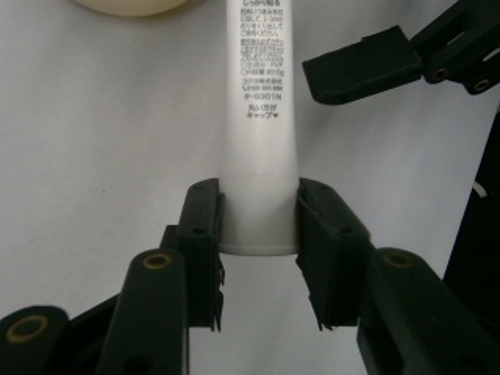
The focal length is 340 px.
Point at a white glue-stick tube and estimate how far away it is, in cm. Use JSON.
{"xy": [258, 178], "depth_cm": 8.0}
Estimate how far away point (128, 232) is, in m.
0.166
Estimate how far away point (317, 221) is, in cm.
7.4
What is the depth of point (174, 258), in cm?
6.8
